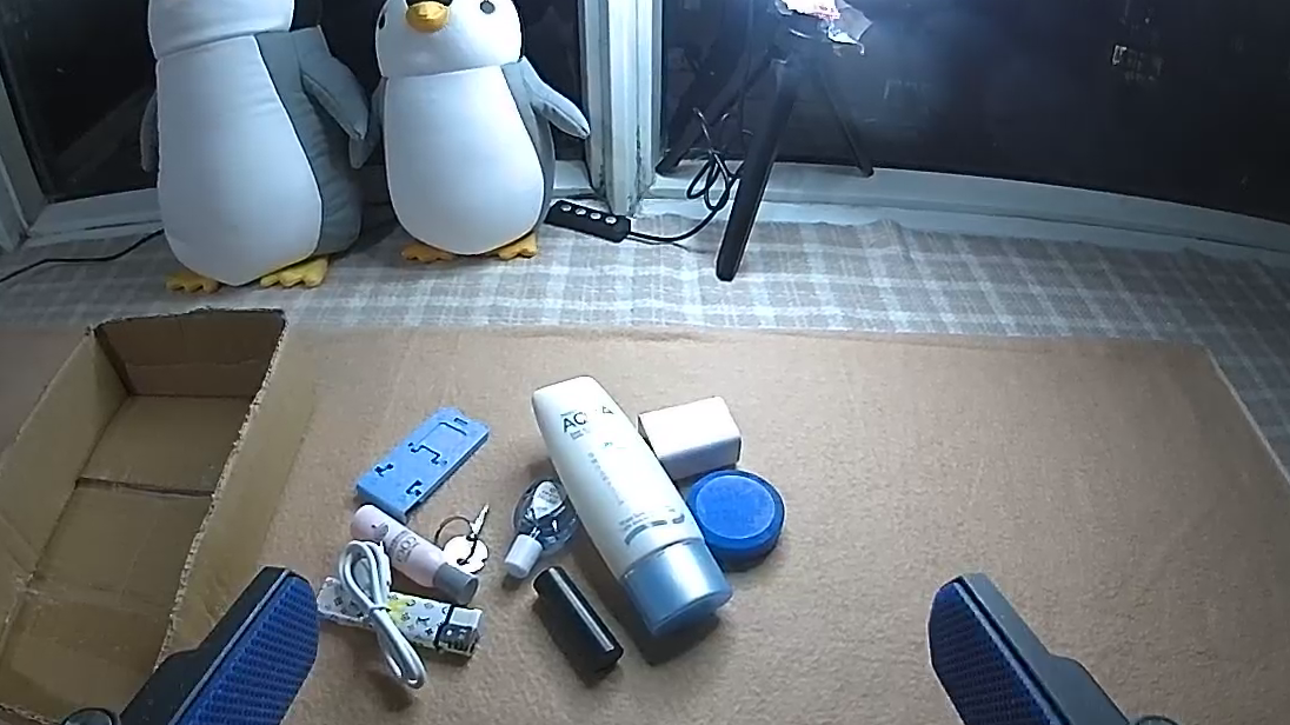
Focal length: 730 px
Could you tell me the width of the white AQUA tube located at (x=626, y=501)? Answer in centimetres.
It measures about 4.6 centimetres.
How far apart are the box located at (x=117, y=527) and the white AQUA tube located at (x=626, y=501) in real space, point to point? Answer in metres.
~0.294 metres
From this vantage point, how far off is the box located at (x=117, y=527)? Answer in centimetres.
That's 33.9 centimetres.
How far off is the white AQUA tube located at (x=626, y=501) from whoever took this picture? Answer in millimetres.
It's about 324 millimetres away.
